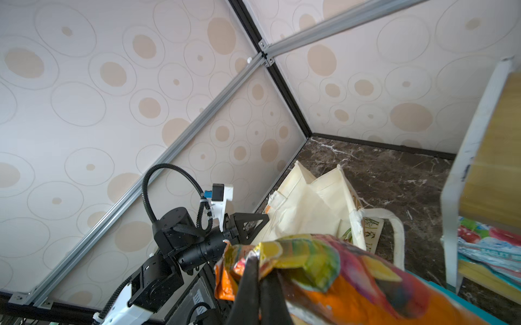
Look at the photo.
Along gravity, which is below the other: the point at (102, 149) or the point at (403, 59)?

the point at (403, 59)

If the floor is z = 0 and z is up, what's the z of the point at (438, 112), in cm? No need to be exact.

~12 cm

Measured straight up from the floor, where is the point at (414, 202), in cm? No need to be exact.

~0 cm

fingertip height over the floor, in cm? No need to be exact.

~49 cm

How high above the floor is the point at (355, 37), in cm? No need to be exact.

~36 cm

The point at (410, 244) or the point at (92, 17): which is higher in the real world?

the point at (92, 17)

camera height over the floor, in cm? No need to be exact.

~57 cm

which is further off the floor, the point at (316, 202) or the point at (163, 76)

the point at (163, 76)

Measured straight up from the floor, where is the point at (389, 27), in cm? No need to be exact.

~36 cm

